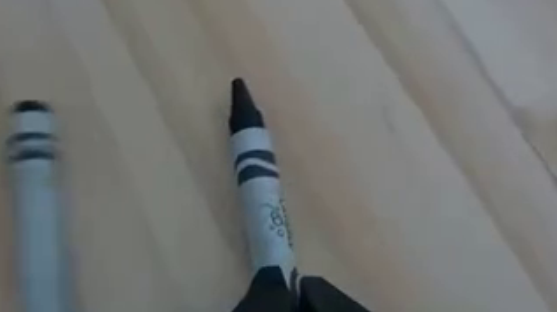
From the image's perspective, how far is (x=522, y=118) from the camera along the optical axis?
0.129 meters

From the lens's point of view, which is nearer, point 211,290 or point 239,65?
point 211,290

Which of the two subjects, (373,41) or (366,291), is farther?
(373,41)

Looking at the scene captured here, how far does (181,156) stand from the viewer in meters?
0.116

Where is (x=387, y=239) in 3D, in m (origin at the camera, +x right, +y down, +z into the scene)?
(0.021, 0.017, 0.114)

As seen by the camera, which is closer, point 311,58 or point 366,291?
point 366,291

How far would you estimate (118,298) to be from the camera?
0.339ft

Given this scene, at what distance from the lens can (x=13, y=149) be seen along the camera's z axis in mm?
110

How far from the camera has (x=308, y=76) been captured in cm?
12.7

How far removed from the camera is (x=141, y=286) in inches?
4.12

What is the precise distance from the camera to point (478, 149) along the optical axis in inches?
4.92

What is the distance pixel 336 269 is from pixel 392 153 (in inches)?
1.11

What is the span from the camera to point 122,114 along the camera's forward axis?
0.118m

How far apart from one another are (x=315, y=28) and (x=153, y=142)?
0.045 m

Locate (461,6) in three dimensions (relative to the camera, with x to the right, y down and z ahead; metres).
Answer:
(0.042, -0.035, 0.140)

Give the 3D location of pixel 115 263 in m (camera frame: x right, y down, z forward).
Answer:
(-0.031, 0.020, 0.106)

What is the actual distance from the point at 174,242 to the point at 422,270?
4.8cm

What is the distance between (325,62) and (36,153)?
64mm

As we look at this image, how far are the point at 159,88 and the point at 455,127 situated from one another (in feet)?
0.210

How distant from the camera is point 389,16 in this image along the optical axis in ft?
0.447
